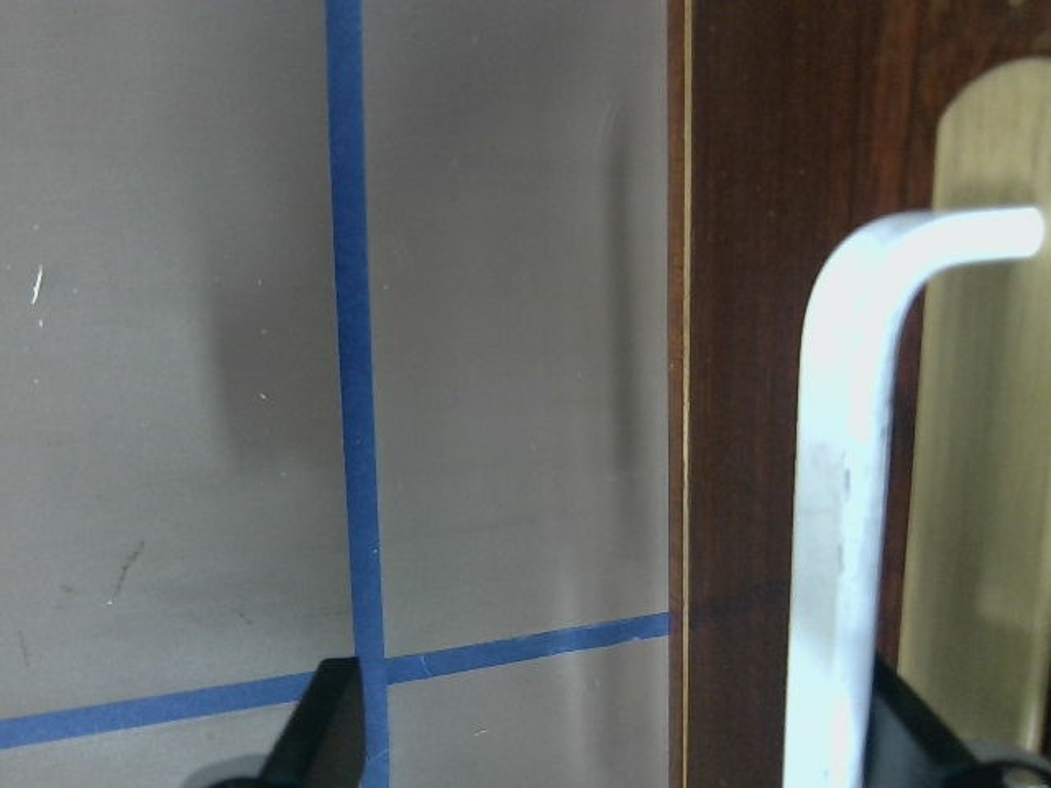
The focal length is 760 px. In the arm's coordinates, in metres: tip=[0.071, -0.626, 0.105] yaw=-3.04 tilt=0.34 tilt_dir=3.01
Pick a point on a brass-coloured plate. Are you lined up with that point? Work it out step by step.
Brass-coloured plate: pixel (986, 412)
Spot straight below the gripper: (465, 510)
Offset right in the image ≈ 0.066 m
Offset up in the image ≈ 0.056 m
Image right, in the arm's axes = (cos(yaw), sin(yaw)) = (cos(-3.04), sin(-3.04)) = (-0.995, -0.101)
Image up, in the arm's axes = (-sin(yaw), cos(yaw)) = (0.101, -0.995)
Move = offset right * image right + offset up * image up = 0.066 * (-0.995, -0.101) + 0.056 * (0.101, -0.995) = (-0.060, -0.062) m
New position = tip + move = (0.071, -0.626) + (-0.060, -0.062) = (0.011, -0.688) m
Length of the move = sqrt((-0.060)^2 + (-0.062)^2) = 0.086 m
Lined up (within 0.02 m)? 0.086 >= 0.02, so no
